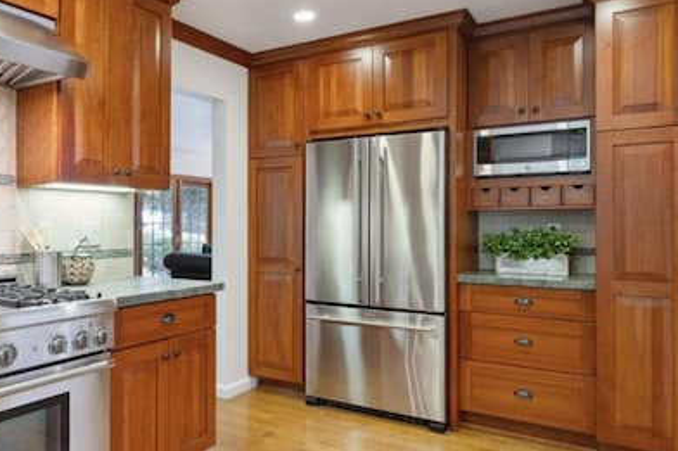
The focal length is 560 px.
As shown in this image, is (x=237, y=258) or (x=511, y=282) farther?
(x=237, y=258)

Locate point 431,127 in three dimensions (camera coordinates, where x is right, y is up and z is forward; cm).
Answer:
(56, 60, 357)

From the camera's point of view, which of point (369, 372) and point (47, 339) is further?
point (369, 372)

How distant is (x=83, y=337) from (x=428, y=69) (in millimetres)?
2590

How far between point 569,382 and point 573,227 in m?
1.01

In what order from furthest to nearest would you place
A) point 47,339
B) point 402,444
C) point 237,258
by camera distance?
point 237,258
point 402,444
point 47,339

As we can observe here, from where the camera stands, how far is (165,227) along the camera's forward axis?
8.24m

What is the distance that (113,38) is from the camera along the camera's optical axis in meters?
2.55

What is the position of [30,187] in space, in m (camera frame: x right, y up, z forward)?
(-1.44, 0.18, 2.46)

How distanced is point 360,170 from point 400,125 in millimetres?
377

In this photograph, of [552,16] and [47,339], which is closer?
[47,339]

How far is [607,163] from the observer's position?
3.11 metres

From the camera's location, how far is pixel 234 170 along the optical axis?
13.2 ft

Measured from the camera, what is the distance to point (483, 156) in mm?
3702

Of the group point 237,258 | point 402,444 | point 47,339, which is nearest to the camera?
point 47,339

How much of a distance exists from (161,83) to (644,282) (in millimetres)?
2668

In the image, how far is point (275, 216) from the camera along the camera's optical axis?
13.3 feet

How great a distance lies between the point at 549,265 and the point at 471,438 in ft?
3.72

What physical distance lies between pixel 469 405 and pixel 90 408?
2.30 m

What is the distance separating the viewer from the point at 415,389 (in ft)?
11.4

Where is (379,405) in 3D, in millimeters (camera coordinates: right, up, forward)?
(253, -1166, 3591)

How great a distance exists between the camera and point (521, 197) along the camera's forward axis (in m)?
3.62

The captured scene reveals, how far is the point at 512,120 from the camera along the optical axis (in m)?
3.65
